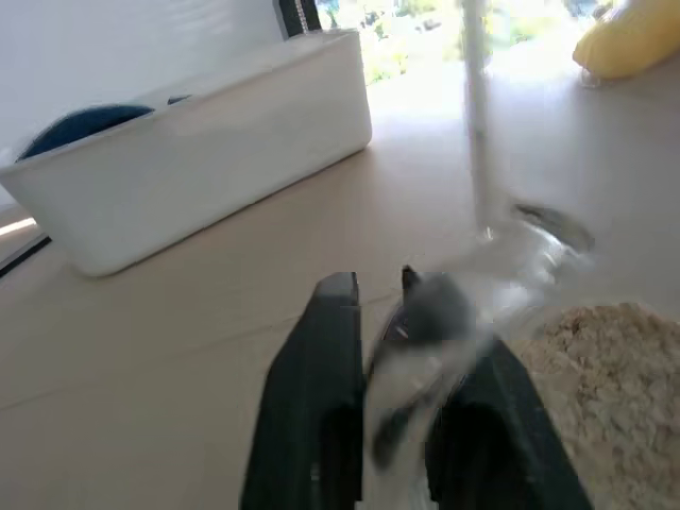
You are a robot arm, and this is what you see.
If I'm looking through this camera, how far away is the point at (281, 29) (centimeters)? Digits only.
61.8
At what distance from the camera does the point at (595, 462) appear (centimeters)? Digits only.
10.4
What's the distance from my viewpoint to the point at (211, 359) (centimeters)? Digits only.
16.9
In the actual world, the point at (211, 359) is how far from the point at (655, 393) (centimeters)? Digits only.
14.7
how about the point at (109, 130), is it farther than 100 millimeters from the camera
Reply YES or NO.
YES.
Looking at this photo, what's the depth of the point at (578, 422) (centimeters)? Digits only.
11.2
